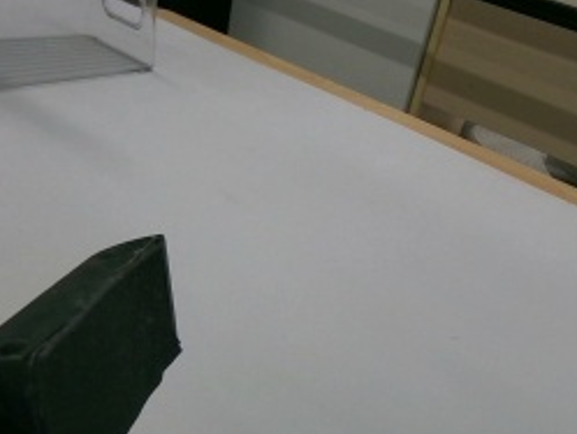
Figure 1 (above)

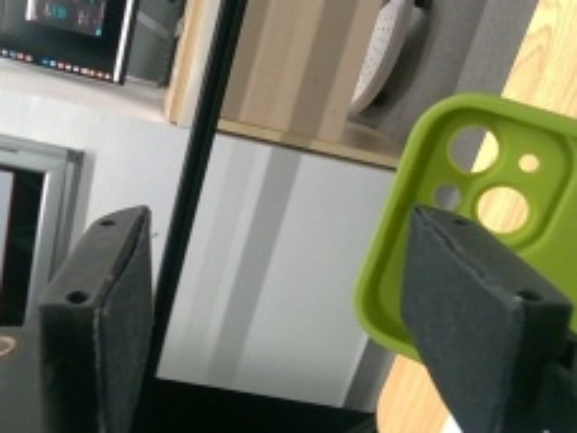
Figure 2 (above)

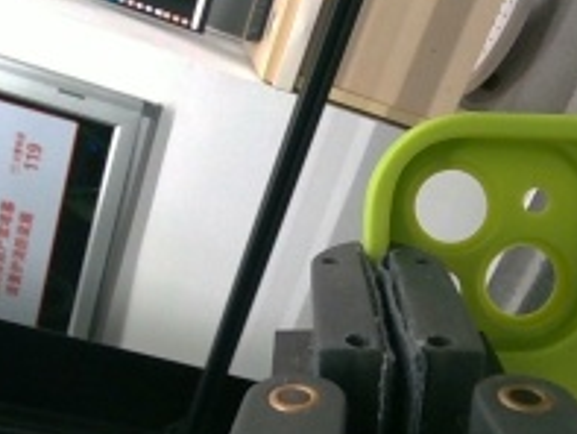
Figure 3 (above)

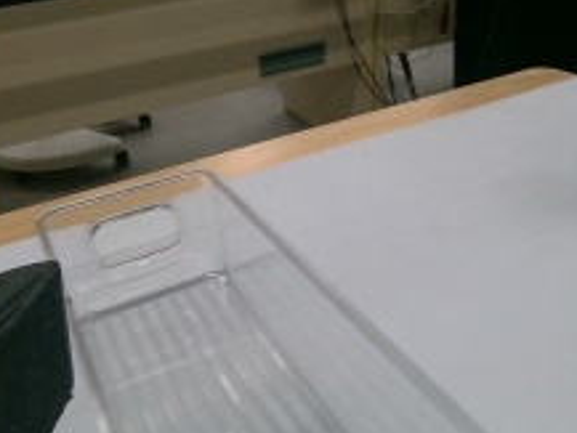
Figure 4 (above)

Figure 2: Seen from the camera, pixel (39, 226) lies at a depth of 120.6 cm.
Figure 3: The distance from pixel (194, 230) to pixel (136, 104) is 28.4 cm.
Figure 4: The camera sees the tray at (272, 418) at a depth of 26.8 cm.
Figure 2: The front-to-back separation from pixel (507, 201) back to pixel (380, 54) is 146.7 cm.
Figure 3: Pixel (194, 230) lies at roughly 135.2 cm from the camera.
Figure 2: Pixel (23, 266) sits 123.0 cm from the camera.
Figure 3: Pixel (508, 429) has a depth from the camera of 6.3 cm.
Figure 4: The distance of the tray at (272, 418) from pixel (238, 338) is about 6.0 cm.
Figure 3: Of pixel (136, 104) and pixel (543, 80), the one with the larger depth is pixel (543, 80).
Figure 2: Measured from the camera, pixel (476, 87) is 146.7 cm away.
